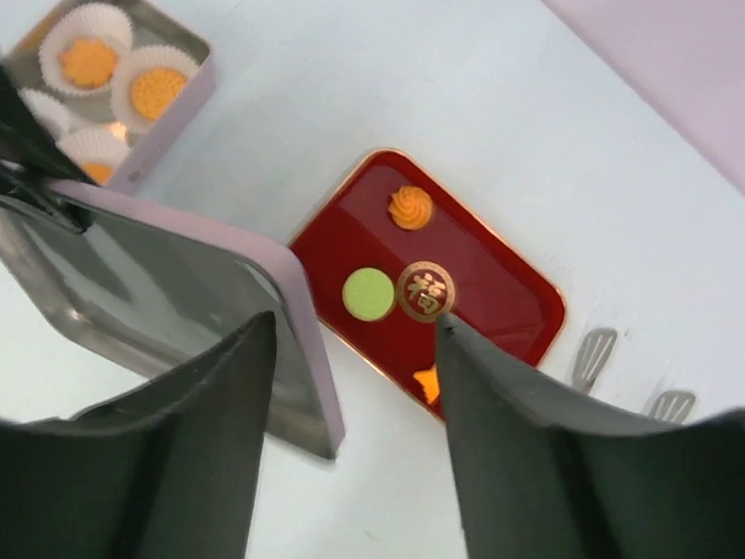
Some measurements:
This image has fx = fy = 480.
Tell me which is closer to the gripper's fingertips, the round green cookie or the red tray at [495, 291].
round green cookie
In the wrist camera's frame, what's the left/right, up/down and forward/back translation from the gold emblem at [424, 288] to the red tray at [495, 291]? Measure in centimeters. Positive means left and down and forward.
[-6.9, +0.4, +1.5]
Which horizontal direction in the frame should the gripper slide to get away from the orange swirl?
left
